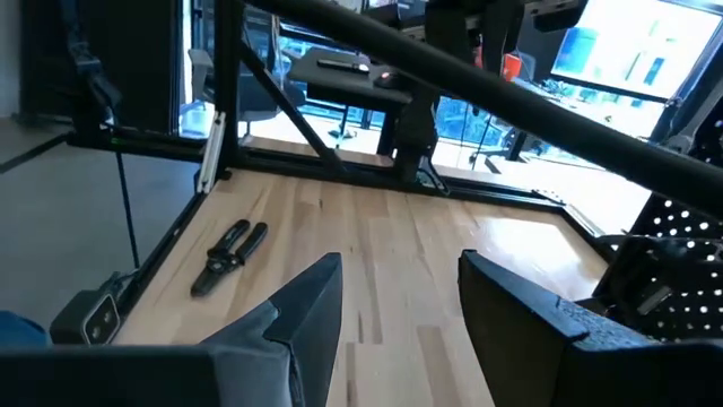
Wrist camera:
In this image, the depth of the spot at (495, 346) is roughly 3.2 in.
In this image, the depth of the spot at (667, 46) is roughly 126.2 in.
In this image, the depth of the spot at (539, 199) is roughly 32.8 in.
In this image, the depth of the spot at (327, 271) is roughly 3.5 in.
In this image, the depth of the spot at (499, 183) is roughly 34.3 in.
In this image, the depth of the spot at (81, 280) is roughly 52.8 in.
